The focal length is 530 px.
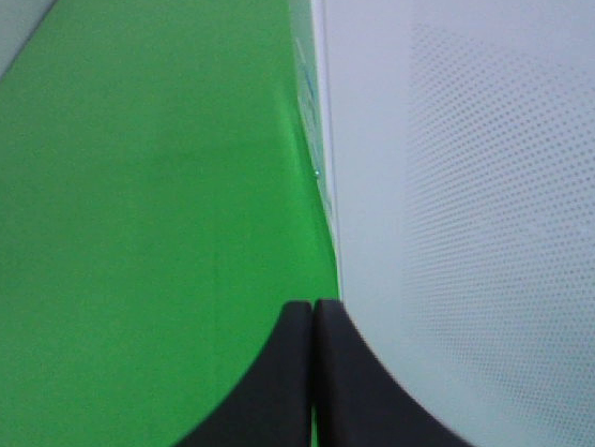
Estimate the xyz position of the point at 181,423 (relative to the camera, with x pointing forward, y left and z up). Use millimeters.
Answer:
(328, 70, -120)

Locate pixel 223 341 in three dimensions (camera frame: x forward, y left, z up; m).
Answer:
(0.371, 0.051, -0.081)

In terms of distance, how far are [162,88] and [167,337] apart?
40.0cm

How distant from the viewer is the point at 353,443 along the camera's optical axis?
0.222 feet

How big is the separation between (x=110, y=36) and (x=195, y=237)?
511mm

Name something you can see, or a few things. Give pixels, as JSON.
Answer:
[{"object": "open door", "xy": [507, 183]}]

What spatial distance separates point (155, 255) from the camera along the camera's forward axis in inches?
17.68

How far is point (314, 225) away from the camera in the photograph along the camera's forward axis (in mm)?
453

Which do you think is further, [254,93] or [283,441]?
[254,93]

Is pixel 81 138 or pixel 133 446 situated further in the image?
pixel 81 138

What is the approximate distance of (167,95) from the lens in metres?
0.666

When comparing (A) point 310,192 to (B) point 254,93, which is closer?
(A) point 310,192

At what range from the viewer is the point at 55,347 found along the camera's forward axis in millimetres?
387

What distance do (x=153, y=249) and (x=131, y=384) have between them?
13.2 centimetres

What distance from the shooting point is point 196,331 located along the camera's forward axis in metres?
0.381

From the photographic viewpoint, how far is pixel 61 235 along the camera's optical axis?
0.488 meters

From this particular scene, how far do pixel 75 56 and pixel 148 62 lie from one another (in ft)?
0.423

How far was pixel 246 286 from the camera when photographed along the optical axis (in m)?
0.408
